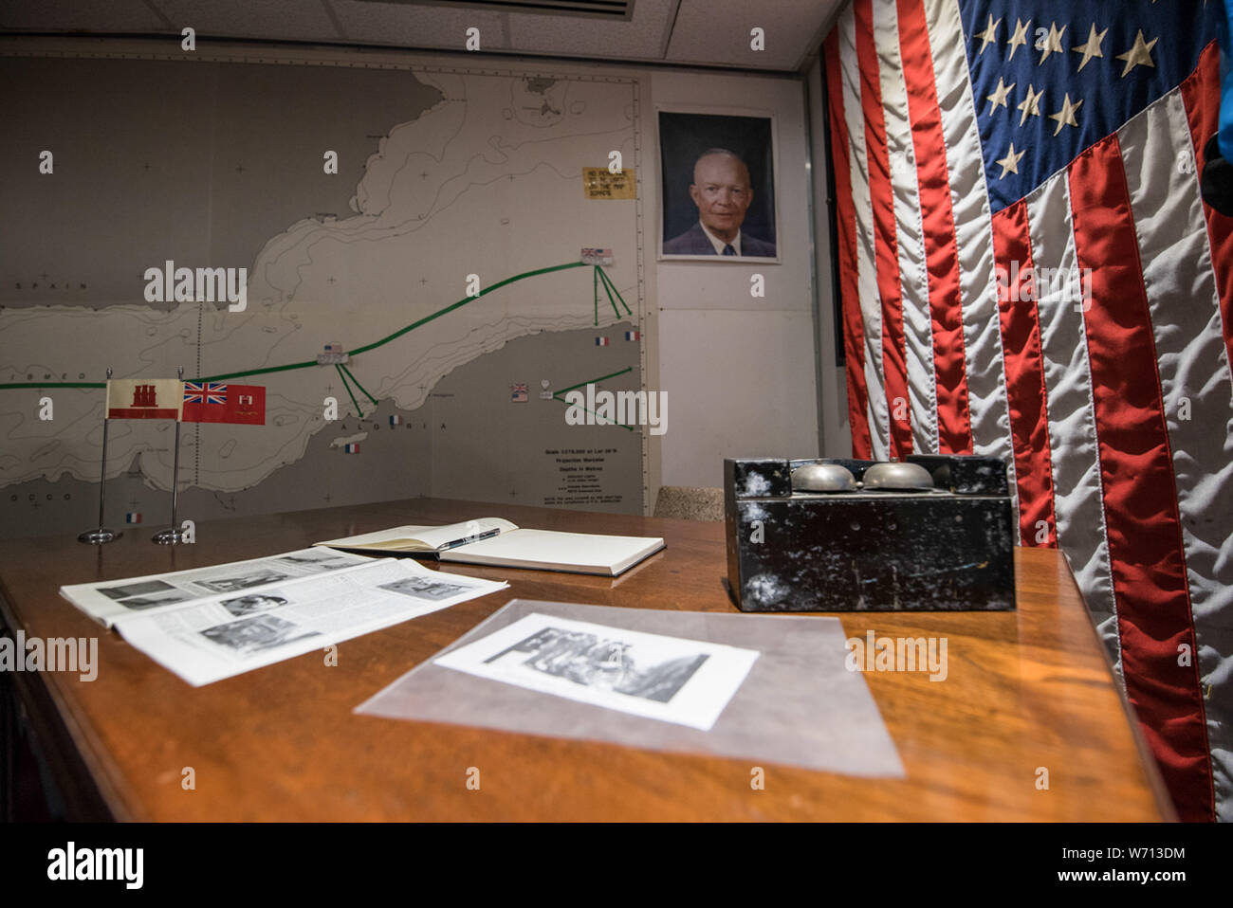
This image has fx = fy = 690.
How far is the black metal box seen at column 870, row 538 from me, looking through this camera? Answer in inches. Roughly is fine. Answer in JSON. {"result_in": 22}
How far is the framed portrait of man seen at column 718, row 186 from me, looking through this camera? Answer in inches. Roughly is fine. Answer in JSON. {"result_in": 75}
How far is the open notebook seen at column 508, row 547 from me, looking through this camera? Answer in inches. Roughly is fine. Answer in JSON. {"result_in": 31}
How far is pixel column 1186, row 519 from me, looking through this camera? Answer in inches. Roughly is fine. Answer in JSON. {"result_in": 35}
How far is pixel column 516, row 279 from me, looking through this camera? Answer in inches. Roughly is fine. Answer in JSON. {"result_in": 73}
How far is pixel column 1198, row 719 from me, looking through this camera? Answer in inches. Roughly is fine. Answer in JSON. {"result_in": 34}
